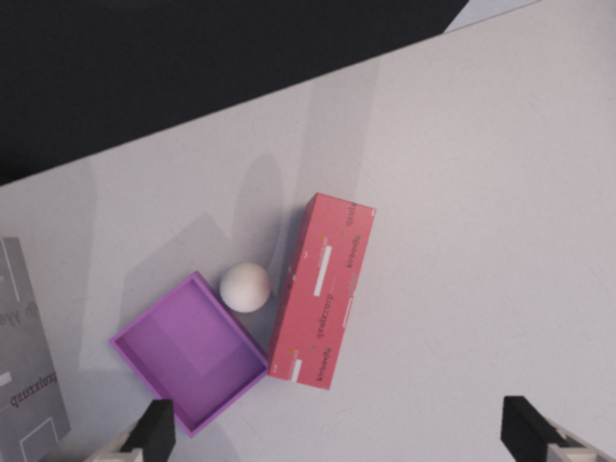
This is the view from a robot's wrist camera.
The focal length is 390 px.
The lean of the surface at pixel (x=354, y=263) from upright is 90°.
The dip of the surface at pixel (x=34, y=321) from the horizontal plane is 90°.
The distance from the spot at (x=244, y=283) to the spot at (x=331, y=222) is 0.091 meters.
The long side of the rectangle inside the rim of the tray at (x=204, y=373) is 0.100 meters.
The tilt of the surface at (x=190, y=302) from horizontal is 0°.
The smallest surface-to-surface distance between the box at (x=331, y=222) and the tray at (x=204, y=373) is 0.008 meters.
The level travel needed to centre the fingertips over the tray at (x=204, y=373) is 0.097 meters.
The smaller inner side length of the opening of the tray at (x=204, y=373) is 0.081 meters.
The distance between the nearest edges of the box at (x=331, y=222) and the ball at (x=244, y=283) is 0.011 meters.
